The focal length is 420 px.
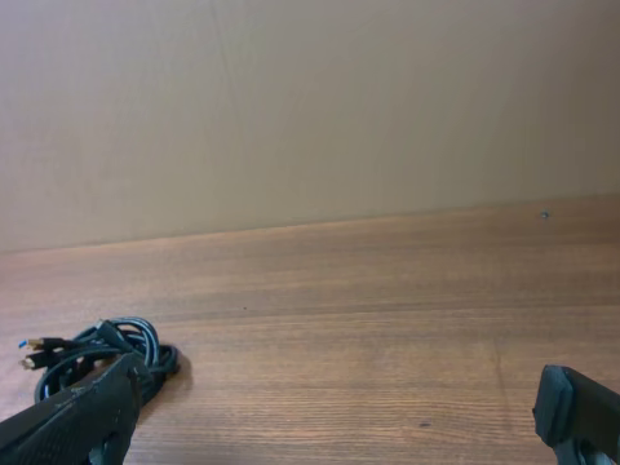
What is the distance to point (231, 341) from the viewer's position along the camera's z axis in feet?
1.398

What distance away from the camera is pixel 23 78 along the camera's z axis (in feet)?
2.084

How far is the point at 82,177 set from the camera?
27.32 inches

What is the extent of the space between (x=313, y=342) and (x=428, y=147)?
0.328 metres

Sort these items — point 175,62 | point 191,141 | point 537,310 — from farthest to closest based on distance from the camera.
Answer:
1. point 191,141
2. point 175,62
3. point 537,310

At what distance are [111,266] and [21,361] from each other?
201mm

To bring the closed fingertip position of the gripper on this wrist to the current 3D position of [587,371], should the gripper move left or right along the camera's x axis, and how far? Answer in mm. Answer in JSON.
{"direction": "right", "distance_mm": 205}

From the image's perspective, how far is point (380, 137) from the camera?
58.1 cm

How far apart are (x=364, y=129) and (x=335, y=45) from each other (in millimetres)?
115

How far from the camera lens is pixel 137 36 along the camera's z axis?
0.579 meters

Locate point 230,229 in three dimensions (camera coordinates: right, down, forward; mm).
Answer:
(-126, -5, 690)

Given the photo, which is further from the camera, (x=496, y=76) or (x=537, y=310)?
(x=496, y=76)

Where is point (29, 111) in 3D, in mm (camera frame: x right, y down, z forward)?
(-418, -181, 658)

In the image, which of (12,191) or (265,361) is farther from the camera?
(12,191)

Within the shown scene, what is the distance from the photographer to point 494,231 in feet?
1.707

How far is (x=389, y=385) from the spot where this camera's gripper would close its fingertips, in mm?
261

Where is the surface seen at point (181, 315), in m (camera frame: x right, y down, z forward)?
(-0.144, 0.094, 0.487)

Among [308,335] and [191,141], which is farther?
[191,141]

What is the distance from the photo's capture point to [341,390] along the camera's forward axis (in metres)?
0.338

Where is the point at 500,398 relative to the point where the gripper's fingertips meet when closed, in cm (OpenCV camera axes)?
(13.4, 8.9, 20.5)

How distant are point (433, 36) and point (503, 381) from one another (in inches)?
16.26

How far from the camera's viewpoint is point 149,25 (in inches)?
22.40

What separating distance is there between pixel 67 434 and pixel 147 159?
0.637 m

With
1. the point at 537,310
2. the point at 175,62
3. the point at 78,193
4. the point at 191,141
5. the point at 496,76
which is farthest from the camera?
the point at 78,193

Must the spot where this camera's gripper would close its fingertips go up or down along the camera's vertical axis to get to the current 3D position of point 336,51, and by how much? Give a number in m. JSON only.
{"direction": "up", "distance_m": 0.270}

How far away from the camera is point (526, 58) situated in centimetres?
50.2

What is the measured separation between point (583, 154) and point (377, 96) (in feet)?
0.959
